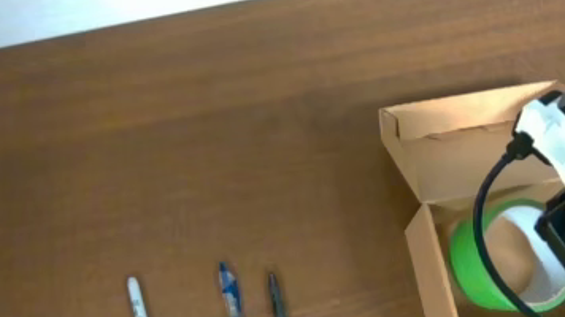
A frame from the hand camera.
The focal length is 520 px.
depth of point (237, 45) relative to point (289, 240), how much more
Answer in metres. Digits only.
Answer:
0.097
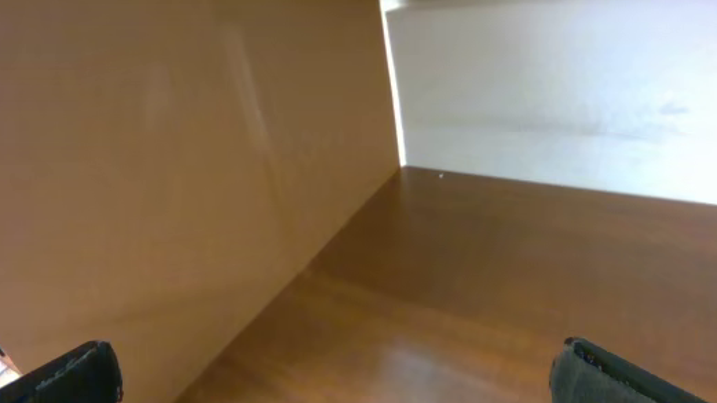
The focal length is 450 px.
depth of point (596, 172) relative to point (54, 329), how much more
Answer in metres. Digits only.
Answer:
0.428
